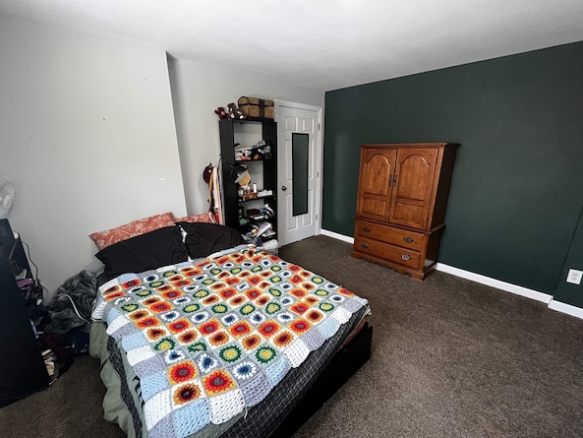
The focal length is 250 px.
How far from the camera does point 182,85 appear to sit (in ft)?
8.54

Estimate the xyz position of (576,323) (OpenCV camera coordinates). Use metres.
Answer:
(2.52, 0.92, 2.17)

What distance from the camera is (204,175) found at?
9.34 feet

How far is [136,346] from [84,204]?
1488 mm

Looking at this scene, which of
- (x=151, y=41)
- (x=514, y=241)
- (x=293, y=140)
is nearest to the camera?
(x=151, y=41)

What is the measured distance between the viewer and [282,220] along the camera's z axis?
150 inches

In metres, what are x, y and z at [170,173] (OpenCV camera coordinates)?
(-1.22, -0.45, 2.52)

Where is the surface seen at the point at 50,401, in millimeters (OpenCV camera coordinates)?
(-1474, 1115, 1514)

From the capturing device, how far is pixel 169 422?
2.96 ft

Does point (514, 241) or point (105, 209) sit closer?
point (105, 209)

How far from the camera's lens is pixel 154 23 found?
1809mm

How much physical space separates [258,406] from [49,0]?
2.52 m

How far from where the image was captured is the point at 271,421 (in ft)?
3.55

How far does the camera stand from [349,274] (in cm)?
305

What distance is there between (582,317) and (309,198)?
3278mm

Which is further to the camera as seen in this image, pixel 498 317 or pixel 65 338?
pixel 498 317

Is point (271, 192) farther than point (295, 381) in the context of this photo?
Yes

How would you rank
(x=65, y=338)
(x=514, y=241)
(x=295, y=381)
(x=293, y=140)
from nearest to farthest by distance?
1. (x=295, y=381)
2. (x=65, y=338)
3. (x=514, y=241)
4. (x=293, y=140)

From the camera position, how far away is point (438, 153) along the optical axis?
258 cm

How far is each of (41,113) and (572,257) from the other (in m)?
4.55

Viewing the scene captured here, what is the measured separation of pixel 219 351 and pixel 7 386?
4.54 ft

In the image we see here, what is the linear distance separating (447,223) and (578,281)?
46.2 inches

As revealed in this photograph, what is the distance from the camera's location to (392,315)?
90.8 inches
